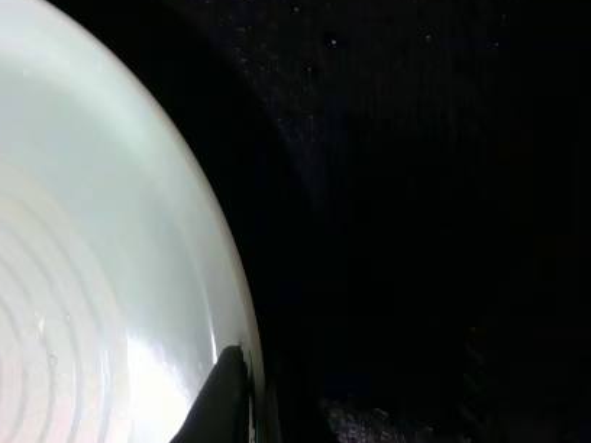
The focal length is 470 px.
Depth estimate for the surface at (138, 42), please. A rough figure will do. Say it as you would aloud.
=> Ninety-eight millimetres.
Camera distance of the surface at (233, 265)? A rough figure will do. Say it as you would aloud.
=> Ninety millimetres.
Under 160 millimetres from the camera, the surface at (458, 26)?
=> Yes.
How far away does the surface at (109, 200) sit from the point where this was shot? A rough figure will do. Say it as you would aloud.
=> Ninety-five millimetres.
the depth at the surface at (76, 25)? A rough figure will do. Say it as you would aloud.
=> Eighty-nine millimetres.
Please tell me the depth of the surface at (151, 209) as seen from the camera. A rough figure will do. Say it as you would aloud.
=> Ninety-three millimetres.
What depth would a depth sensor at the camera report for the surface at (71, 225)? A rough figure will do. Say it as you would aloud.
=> Ninety-seven millimetres.
